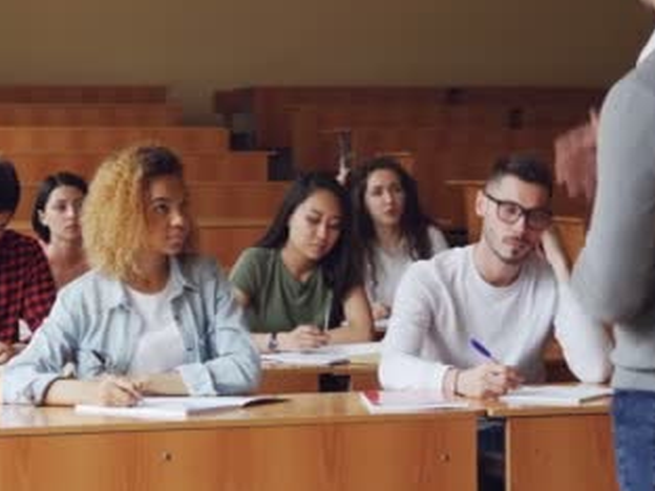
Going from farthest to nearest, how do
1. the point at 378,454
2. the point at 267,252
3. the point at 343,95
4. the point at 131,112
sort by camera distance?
the point at 343,95
the point at 131,112
the point at 267,252
the point at 378,454

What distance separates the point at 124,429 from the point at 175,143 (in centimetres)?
566

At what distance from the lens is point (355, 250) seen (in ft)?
18.4

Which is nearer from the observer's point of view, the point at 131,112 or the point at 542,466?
the point at 542,466

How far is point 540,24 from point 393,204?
7.03 m

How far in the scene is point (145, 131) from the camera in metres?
8.92

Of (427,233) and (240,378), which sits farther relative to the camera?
(427,233)

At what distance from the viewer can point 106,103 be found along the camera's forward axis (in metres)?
10.3

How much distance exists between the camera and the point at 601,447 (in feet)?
11.3

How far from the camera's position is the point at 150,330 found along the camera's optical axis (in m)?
3.74

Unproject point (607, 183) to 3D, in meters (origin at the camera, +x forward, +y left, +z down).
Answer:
(2.04, -0.30, -0.07)

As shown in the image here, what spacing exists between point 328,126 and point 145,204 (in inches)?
239

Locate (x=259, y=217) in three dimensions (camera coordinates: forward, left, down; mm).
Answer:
(7479, 271, -113)

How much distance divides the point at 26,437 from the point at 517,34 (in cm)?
976

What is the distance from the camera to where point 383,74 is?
40.6 ft

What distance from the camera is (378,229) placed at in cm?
592

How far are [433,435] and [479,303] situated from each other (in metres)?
0.76

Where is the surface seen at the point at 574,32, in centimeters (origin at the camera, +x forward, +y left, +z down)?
(1271, -166, -143)

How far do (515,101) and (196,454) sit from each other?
869 centimetres

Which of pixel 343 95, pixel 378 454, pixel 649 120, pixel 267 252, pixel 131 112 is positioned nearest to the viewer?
pixel 649 120

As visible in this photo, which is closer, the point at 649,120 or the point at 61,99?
the point at 649,120

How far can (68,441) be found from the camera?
3.19m

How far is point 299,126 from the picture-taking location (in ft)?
31.5
